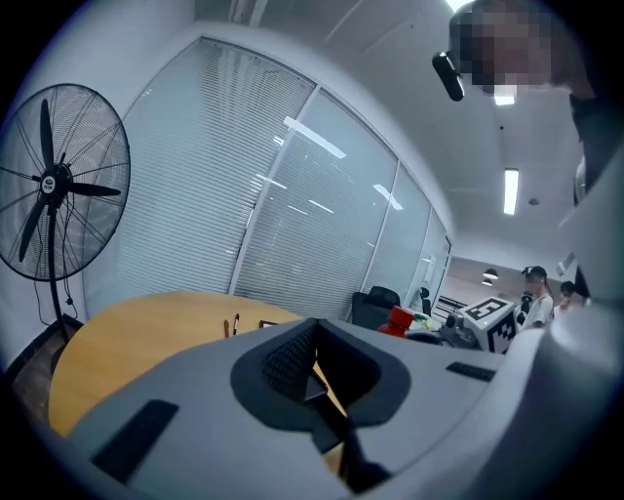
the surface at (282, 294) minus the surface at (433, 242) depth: -1.13 m
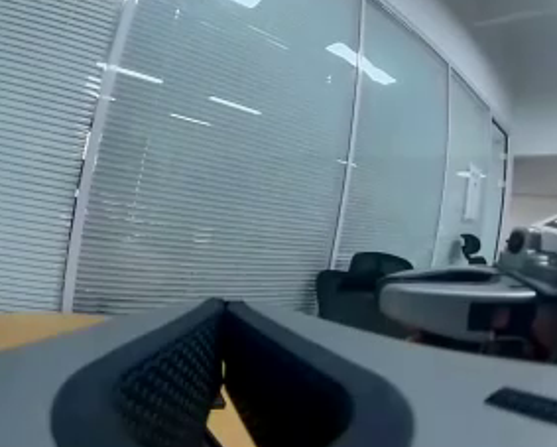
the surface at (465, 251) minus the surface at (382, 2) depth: 0.92 m
